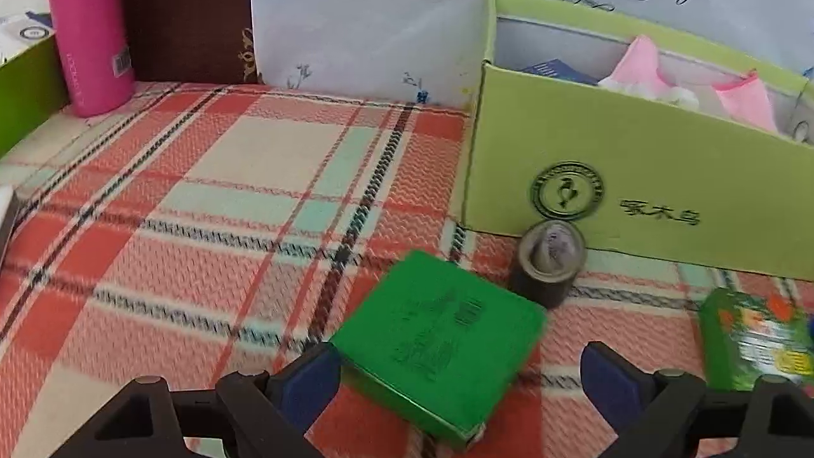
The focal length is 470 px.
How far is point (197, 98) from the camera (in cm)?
31.7
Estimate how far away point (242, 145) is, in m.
0.27
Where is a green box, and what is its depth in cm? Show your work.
Position in the image: (441, 350)
Edge pixels: (368, 296), (509, 386)
Apparent size = √((509 - 368)² + (386 - 296)²) = 167 px
Physical size ≈ 6.3 cm
Distance from the camera = focal length × physical size / apparent size = 470 × 6.3 / 167 = 17.7 cm
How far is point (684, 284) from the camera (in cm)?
23.0
